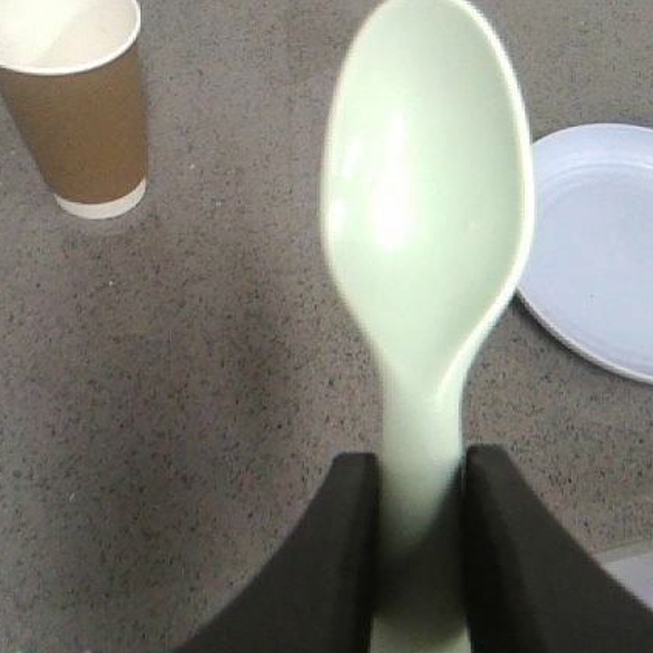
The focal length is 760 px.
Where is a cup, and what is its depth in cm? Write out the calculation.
Location: (54, 34)
Edge pixels: (15, 120), (136, 52)
Size in pixels = sqrt((136 - 15)^2 + (120 - 52)^2) = 139 px
True size ≈ 7.8 cm
Distance = focal length * true size / size in pixels = 760 * 7.8 / 139 = 42.6 cm
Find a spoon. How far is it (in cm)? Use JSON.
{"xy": [428, 173], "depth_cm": 13.0}
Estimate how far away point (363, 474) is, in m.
0.105
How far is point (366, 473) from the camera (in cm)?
10.6
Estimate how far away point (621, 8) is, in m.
0.722
